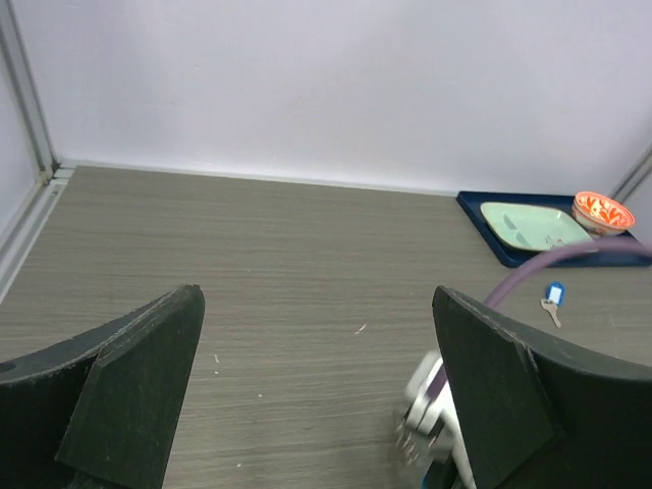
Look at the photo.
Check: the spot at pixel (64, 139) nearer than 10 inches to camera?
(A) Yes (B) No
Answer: (B)
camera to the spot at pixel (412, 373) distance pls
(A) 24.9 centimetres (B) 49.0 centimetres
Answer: (B)
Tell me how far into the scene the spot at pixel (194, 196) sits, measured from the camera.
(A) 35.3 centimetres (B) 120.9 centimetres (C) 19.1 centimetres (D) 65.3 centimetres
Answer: (D)
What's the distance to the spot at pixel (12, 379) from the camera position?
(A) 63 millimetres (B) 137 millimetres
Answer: (A)
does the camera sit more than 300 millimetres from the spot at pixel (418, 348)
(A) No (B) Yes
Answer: (B)
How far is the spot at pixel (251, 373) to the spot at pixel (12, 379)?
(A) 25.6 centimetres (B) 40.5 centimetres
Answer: (B)
